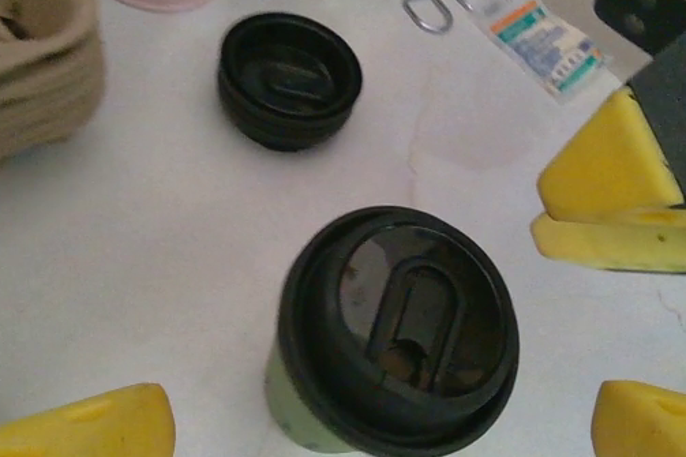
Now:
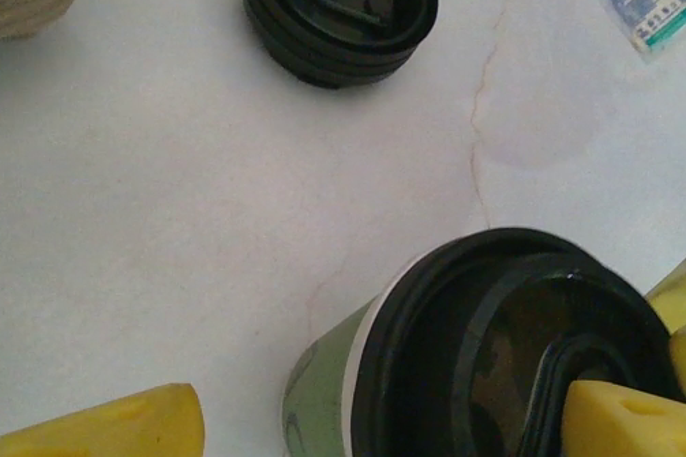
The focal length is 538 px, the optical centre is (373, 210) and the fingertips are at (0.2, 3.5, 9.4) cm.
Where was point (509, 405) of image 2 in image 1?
[364, 297]
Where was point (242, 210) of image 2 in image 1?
[227, 248]
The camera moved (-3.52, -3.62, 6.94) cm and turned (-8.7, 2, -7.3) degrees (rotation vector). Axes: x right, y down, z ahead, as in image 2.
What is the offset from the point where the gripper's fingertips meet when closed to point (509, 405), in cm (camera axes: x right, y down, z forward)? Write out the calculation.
In image 1: (364, 297)
Lens distortion: small
With the camera's turn undone = (364, 297) rotated by (8.7, -2, 7.3) degrees = (340, 212)
Disparity in y = 212 - 405 = -193 px
Pixels from centre = 212 - 210 = 2 px
Depth = (focal length * move down - pixels from centre * move ahead) / disparity = (538 * (-3.62) - 2 * 6.94) / (-193) = (-1947.56 - 13.88) / (-193) = -1961.44 / (-193) = 10.2 cm
Right of the camera = (x - centre x) * depth / focal length = (509 - 373) * 10.2 / 538 = 2.6 cm
Down from the camera = (y - centre y) * depth / focal length = (405 - 210) * 10.2 / 538 = 3.7 cm
From the fingertips = (right, down, depth) - fingertips = (2.6, 3.7, 10.2) - (0.2, 3.5, 9.4) = (2.4, 0.2, 0.8) cm
Is that point where the fingertips would close? maybe
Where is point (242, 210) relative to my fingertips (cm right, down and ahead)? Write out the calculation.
In image 1: (227, 248)
Lens distortion: small
With the camera's turn undone = (227, 248) rotated by (8.7, -2, 7.3) degrees = (208, 146)
Disparity in y = 146 - 210 = -64 px
Pixels from centre = 146 - 210 = -64 px
Depth = (focal length * move down - pixels from centre * move ahead) / disparity = (538 * (-3.62) - (-64) * 6.94) / (-64) = (-1947.56 - (-444.16)) / (-64) = -1503.4 / (-64) = 23.5 cm
Right of the camera = (x - centre x) * depth / focal length = (242 - 373) * 23.5 / 538 = -5.7 cm
Down from the camera = (y - centre y) * depth / focal length = (210 - 210) * 23.5 / 538 = 0.0 cm
From the fingertips = (right, down, depth) - fingertips = (-5.7, 0.0, 23.5) - (0.2, 3.5, 9.4) = (-5.9, -3.5, 14.1) cm
Is that point where the fingertips would close? no
